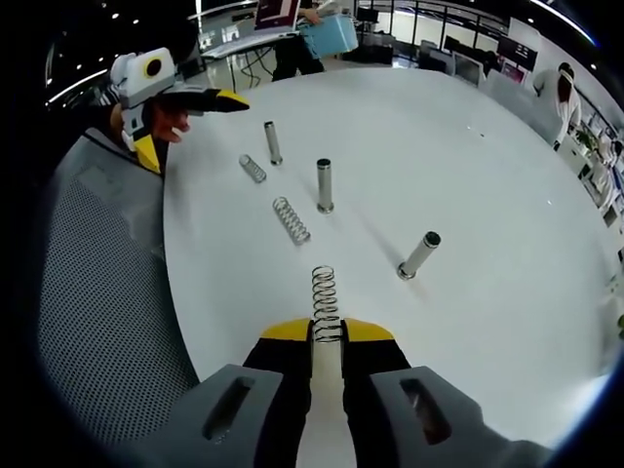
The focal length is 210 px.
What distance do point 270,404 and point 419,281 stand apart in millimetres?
158

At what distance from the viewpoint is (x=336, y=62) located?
3.232 meters

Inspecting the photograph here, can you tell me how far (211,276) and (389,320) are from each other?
163 mm

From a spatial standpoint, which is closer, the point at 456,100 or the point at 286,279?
the point at 286,279

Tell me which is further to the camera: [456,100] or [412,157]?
[456,100]

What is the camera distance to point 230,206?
0.721 feet

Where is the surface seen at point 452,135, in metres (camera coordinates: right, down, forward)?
(0.258, -0.186, 0.308)

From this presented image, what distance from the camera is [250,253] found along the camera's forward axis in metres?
0.186

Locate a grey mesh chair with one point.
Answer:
(106,284)

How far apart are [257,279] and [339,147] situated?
20.4cm

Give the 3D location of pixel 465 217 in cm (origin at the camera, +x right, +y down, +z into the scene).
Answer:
(17.1, -1.5, 19.8)

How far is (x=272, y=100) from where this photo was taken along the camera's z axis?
1.291 ft

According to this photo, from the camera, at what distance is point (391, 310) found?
15.1cm

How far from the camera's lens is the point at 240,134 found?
31.2 cm

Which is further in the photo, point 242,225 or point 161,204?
point 161,204

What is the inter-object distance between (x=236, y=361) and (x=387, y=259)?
155 millimetres

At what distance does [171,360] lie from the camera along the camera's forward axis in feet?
0.421

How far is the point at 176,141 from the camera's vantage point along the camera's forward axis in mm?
232
